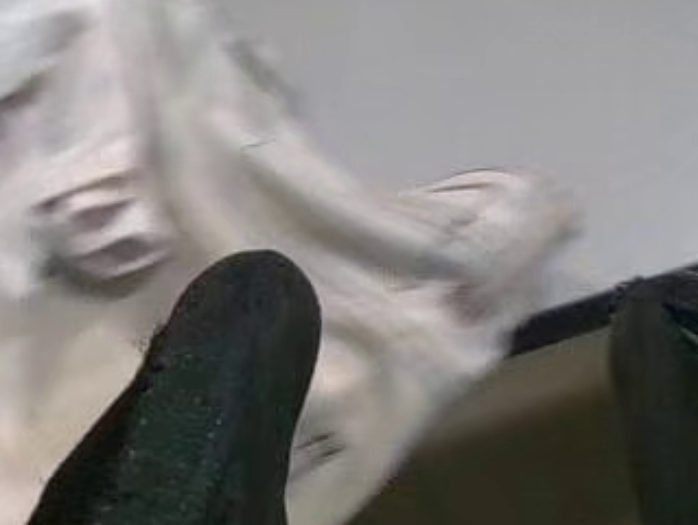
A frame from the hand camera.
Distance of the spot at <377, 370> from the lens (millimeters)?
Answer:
Looks like 268 mm.
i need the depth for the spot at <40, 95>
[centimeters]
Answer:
Maybe 29.8 cm.
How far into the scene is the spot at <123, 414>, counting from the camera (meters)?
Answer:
About 0.071 m from the camera.
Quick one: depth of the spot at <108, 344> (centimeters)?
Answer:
Approximately 27.5 cm.
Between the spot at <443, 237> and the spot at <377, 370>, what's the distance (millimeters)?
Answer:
Close to 47 mm.
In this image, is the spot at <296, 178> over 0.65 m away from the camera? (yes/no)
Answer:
No
